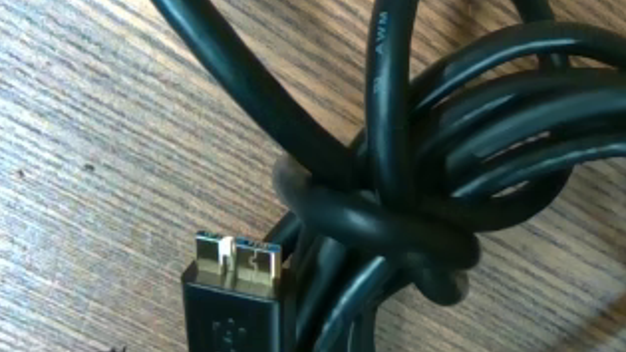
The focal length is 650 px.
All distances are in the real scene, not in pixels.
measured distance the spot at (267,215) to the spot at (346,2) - 4.7 cm.
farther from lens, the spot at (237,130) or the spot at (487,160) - The spot at (237,130).
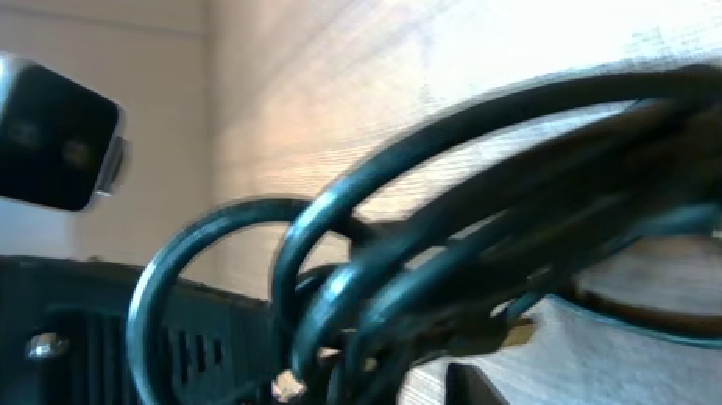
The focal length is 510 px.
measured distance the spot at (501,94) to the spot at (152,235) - 69.8 cm.
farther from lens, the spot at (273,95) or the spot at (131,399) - The spot at (273,95).
